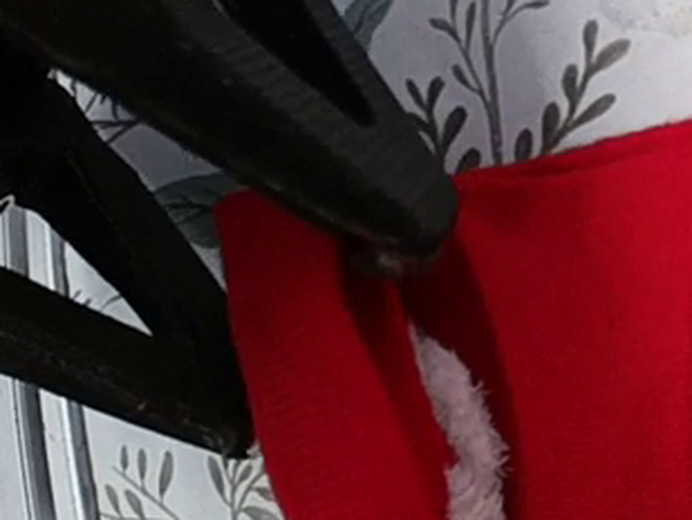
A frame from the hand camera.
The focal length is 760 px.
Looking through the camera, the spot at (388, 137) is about 9 centimetres away.
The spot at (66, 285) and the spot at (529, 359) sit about 11 centimetres from each other.
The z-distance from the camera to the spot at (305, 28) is 9 centimetres.
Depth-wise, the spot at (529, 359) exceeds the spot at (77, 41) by 3 centimetres.
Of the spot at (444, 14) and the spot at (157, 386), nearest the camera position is the spot at (157, 386).
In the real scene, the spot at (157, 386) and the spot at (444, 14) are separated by 8 centimetres, point to point.
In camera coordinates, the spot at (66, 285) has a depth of 16 centimetres.
